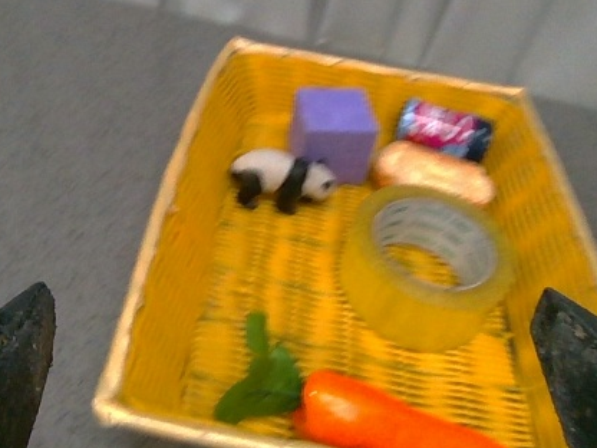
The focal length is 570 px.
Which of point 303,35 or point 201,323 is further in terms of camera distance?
point 303,35

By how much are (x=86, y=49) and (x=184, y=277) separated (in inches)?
14.80

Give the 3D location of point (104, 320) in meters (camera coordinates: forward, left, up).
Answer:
(0.376, 0.131, -0.065)

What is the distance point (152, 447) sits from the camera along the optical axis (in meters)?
0.33

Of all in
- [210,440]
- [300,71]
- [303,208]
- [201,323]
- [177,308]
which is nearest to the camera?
[210,440]

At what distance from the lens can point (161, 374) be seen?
1.031ft

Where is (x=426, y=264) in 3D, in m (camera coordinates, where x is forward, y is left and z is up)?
(0.457, -0.098, -0.031)

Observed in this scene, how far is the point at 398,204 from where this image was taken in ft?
1.41

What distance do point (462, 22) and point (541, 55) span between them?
3.93 inches

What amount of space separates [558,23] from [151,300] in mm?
543

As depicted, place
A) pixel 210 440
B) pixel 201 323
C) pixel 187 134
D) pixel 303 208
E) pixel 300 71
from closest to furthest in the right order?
1. pixel 210 440
2. pixel 201 323
3. pixel 187 134
4. pixel 303 208
5. pixel 300 71

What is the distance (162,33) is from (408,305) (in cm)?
46.9

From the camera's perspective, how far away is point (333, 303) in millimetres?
416

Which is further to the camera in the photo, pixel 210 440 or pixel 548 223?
pixel 548 223

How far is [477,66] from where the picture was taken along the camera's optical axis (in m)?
0.67

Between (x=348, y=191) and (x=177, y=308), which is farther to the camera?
(x=348, y=191)

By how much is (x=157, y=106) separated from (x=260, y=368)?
13.18 inches

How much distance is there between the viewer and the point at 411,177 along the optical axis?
1.519 ft

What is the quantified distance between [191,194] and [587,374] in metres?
0.34

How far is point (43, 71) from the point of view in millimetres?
572

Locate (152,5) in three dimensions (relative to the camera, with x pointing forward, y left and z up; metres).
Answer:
(0.678, 0.179, 0.269)

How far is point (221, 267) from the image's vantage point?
1.375 ft

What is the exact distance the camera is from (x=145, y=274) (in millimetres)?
317
